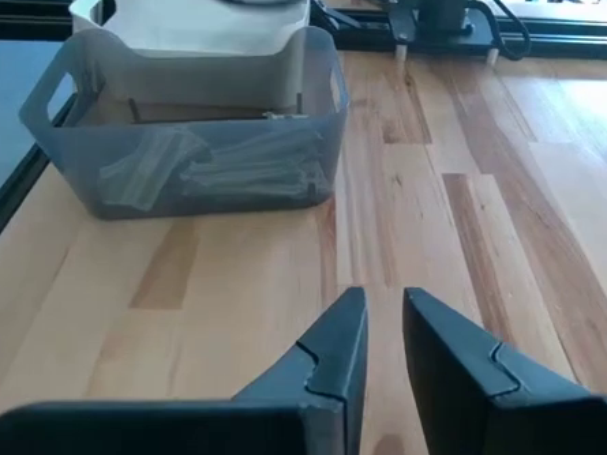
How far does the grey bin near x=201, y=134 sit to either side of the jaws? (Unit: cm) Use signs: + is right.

-10.0

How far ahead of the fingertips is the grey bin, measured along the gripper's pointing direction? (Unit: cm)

17.5

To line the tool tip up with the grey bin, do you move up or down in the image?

up

